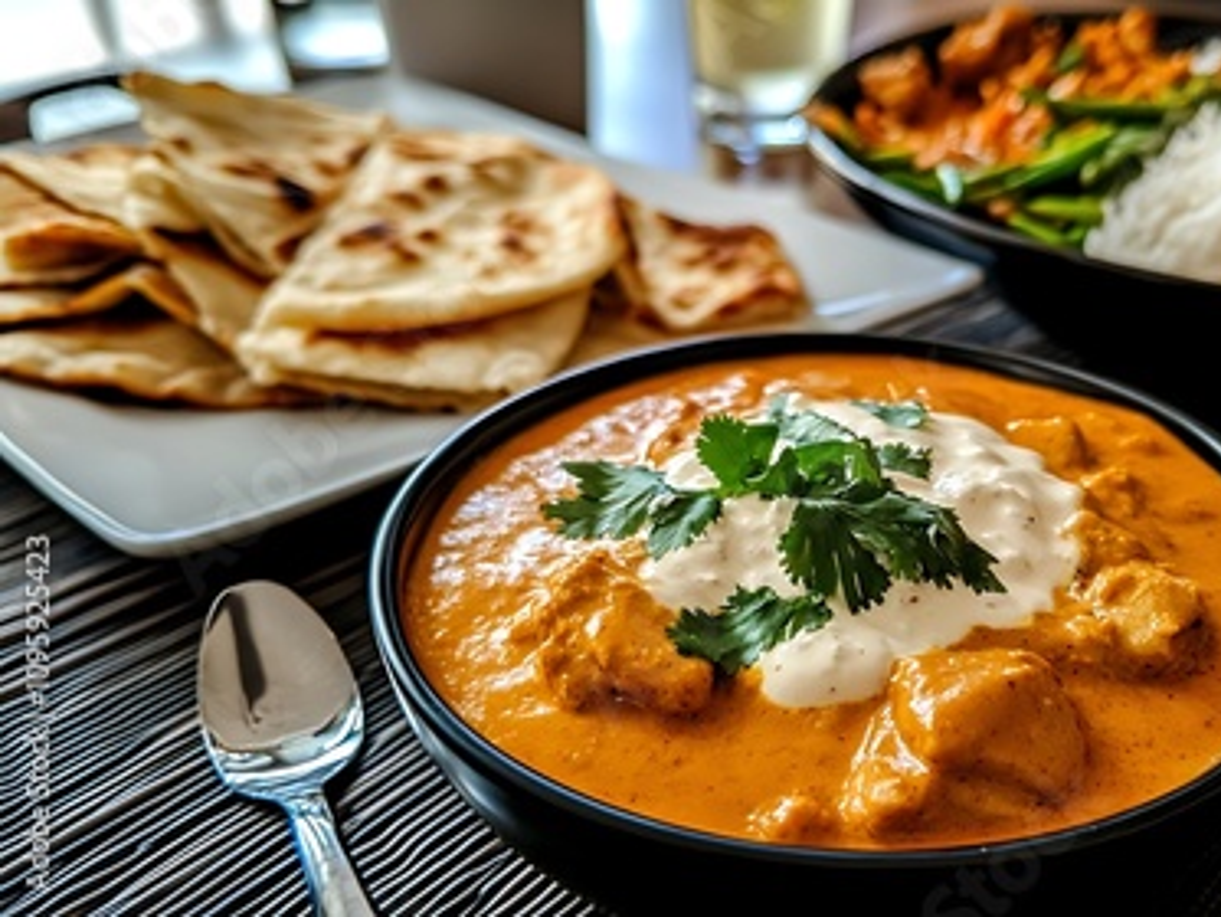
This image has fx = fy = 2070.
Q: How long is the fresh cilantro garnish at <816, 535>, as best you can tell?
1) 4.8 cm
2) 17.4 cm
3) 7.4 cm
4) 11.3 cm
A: 3)
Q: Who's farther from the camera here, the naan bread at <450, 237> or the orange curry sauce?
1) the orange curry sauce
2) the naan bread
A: 2)
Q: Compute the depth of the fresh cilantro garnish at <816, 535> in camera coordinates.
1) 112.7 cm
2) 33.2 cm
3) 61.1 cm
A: 2)
